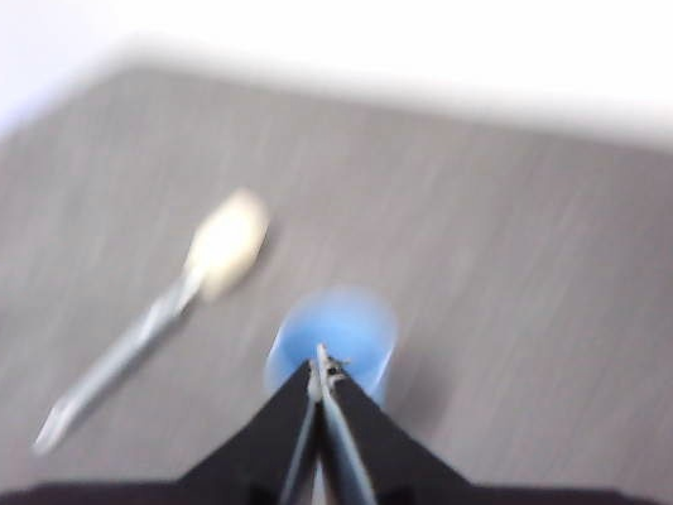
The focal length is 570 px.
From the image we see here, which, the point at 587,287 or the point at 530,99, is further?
the point at 530,99

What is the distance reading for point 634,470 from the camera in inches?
16.69

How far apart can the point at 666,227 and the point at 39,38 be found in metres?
1.031

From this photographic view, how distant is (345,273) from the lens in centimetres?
61.1

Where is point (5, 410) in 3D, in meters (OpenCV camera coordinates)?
(-0.291, 0.139, 0.492)

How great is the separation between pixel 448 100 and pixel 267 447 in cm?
81.1

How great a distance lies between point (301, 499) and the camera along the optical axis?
0.101 metres

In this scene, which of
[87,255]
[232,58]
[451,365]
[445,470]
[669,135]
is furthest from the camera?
[232,58]

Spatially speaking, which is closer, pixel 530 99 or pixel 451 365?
pixel 451 365

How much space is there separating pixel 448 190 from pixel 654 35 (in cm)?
28.5

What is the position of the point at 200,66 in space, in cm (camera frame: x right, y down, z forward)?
(-24.3, -33.2, 101.7)

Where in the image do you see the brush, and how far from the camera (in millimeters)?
(178,297), 586 millimeters

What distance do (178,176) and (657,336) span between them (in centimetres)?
59.0

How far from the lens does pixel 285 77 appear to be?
0.943 meters

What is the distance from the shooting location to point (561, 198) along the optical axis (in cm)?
68.3

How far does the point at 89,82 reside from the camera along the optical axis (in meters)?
1.020

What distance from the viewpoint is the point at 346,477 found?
0.093 m

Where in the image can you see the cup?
(333, 344)

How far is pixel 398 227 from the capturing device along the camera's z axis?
0.665 m
